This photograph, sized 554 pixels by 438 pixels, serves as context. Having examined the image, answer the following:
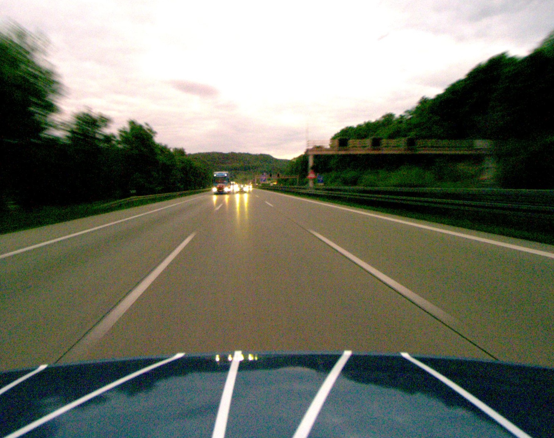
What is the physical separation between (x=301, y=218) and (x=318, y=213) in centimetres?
247

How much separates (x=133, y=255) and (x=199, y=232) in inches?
146

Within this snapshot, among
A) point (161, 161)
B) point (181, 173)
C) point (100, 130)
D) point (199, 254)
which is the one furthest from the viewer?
point (181, 173)

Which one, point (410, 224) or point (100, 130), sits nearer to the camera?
point (410, 224)

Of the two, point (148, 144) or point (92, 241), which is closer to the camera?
point (92, 241)

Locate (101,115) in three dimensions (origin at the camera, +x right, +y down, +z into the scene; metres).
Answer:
(-15.97, -9.40, 27.08)

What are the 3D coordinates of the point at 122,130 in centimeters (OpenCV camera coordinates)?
(-2045, -1167, 3986)

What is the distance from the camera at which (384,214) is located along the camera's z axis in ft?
53.9

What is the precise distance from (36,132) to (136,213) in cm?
908

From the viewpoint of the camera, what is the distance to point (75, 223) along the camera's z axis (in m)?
14.8

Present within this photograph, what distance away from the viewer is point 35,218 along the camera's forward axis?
1320 cm

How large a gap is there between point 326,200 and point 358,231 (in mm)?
17772

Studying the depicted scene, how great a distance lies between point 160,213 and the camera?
19.6 m

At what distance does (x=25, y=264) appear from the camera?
22.5 ft

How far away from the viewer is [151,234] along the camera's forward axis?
36.2 feet

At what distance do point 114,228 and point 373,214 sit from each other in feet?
40.0

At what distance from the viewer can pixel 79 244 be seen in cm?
916

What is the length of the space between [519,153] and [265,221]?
43.2 metres

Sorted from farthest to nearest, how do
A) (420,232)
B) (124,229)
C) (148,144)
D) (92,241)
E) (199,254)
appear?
1. (148,144)
2. (124,229)
3. (420,232)
4. (92,241)
5. (199,254)

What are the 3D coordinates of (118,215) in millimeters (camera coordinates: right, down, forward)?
(-9441, -188, 18321)

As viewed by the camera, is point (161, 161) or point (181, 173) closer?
point (161, 161)

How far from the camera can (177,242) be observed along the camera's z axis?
374 inches

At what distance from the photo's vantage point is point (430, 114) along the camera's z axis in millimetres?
77912
